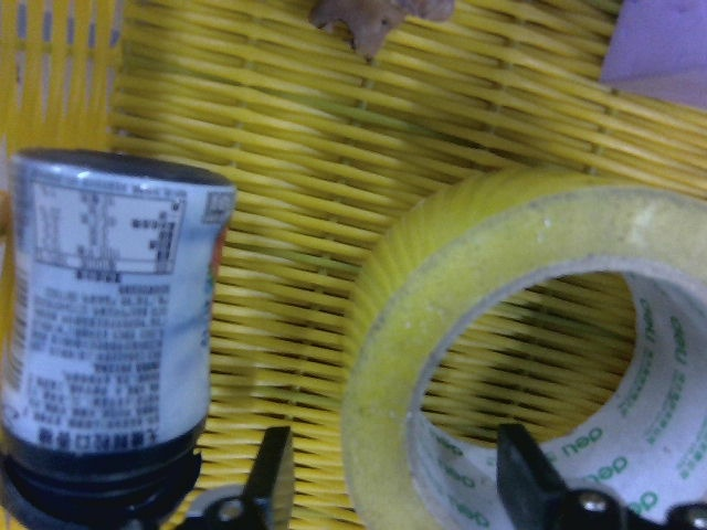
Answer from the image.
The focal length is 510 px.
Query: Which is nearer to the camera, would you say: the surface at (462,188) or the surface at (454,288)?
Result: The surface at (454,288).
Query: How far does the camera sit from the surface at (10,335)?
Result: ~12cm.
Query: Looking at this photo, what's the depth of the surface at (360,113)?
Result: ~15cm.
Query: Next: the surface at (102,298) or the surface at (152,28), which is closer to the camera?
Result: The surface at (102,298).
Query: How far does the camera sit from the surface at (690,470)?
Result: ~13cm.
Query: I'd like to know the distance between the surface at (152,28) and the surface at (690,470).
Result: ~18cm.
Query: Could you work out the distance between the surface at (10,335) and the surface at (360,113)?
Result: ~11cm.
